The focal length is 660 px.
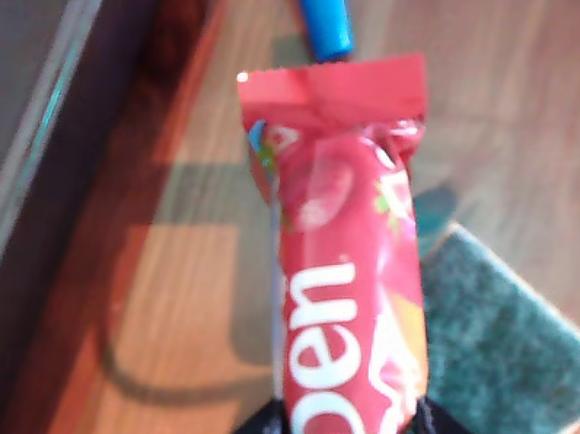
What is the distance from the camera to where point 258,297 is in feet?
0.596

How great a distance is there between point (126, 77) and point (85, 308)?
67mm

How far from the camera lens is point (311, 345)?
0.385 ft

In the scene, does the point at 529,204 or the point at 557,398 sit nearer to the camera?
the point at 557,398

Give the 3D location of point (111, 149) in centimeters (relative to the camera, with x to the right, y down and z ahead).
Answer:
(-5.2, -2.0, 20.0)

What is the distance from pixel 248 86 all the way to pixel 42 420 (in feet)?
0.359

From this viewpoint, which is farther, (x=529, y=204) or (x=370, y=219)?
(x=529, y=204)

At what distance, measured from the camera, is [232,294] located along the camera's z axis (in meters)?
0.183

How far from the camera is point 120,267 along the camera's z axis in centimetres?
19.0

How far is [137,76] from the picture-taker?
206 millimetres

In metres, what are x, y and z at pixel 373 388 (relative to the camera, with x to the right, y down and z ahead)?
(0.015, 0.030, 0.112)

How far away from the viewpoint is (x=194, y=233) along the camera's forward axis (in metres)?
0.190

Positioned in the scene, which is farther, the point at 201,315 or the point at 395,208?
the point at 201,315

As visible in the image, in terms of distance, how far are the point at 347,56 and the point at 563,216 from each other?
0.251 feet

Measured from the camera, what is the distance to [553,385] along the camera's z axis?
0.137 meters

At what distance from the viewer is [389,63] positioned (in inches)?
5.55

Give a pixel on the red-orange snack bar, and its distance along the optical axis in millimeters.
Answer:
(344, 341), 116 millimeters

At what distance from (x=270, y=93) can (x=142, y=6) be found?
0.075 metres
